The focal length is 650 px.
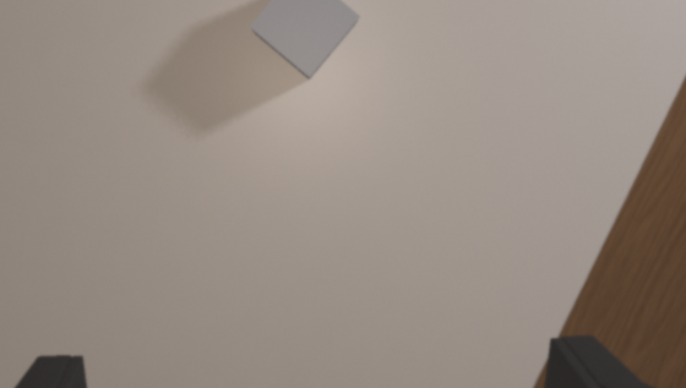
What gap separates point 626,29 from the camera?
44.8 cm

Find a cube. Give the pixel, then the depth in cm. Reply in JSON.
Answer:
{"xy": [304, 22], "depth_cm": 38.9}

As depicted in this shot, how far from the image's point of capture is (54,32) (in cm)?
42.7

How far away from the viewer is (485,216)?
0.461 metres

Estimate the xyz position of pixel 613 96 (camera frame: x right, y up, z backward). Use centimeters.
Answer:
(18.1, 6.7, -45.4)

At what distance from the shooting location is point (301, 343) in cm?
46.7

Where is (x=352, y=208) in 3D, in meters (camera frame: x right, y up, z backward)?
(0.006, -0.010, -0.455)

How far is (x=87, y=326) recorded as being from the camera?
0.457 meters

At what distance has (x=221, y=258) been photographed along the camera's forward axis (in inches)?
17.93

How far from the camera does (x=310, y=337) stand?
0.467 m

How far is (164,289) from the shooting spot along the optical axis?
457 mm
